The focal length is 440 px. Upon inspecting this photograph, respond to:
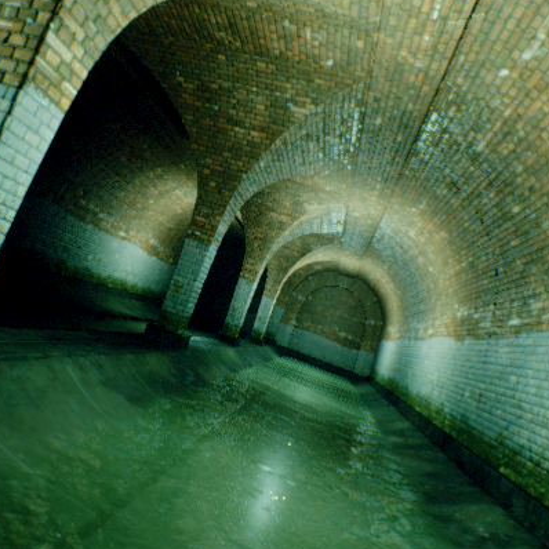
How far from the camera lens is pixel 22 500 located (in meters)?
2.23

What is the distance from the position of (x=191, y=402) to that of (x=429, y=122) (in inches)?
198

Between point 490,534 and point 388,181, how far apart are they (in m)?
6.04

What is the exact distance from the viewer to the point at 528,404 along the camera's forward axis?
5.34 meters

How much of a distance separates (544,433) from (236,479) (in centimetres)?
309

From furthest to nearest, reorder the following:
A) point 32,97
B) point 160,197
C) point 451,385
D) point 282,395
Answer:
point 160,197
point 282,395
point 451,385
point 32,97

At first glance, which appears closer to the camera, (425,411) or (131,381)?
(131,381)

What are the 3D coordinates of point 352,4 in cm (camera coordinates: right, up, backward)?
(79, 282, -448)

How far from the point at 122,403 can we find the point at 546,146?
518 cm

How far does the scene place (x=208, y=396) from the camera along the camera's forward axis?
20.8 feet

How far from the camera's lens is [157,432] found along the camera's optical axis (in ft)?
13.3

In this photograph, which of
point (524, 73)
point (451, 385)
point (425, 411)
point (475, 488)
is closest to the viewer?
point (524, 73)

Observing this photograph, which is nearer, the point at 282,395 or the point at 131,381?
the point at 131,381

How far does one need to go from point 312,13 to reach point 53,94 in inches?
127

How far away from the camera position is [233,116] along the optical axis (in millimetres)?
6981

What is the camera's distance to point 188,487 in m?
3.55

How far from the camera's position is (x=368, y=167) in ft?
27.5

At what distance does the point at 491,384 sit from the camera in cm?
656

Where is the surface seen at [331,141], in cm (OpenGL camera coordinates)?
(96, 235, -768)

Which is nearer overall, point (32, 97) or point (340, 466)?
point (32, 97)

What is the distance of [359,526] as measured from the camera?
424 centimetres

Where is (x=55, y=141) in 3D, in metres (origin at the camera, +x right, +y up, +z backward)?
(-5.07, 3.09, -9.45)

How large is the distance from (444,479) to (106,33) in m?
6.14
